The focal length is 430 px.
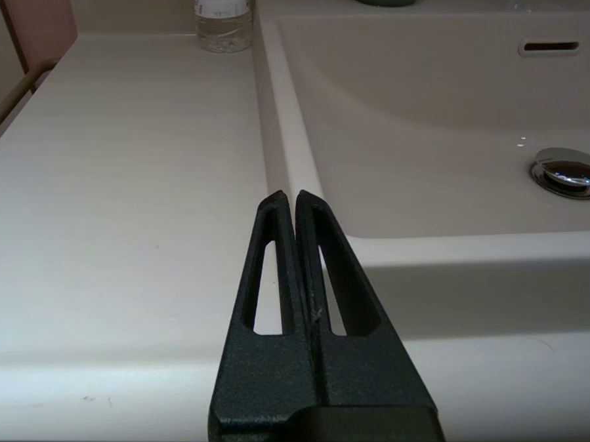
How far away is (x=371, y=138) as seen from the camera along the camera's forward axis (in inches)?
17.60

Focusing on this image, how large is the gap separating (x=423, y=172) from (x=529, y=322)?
0.229 metres

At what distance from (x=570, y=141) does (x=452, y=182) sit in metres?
0.177

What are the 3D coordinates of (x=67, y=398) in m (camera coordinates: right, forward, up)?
(-0.105, 0.184, -0.082)

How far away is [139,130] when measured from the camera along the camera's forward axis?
358mm

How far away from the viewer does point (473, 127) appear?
49.7 centimetres

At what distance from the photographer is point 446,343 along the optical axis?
8.52 inches

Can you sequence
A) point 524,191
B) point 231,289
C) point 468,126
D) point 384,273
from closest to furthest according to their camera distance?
point 384,273
point 231,289
point 524,191
point 468,126

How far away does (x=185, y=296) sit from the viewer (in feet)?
0.764

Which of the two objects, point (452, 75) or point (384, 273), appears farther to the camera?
point (452, 75)

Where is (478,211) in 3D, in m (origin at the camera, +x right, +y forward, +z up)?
(0.161, 0.392, 0.008)

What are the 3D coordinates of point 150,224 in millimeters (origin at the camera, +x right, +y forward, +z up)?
(-97, 273, -2)

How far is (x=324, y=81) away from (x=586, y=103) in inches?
11.60

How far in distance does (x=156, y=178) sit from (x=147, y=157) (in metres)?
0.030

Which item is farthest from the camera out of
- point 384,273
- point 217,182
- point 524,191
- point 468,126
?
point 468,126

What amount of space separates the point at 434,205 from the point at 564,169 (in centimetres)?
15.3

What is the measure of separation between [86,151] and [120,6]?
273 millimetres

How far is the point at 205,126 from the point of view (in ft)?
1.218

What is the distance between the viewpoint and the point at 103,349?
204 mm

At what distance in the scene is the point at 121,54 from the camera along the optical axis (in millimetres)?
476

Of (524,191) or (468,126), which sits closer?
(524,191)

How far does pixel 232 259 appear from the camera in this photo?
0.842 feet

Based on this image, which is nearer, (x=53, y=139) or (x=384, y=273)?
(x=384, y=273)
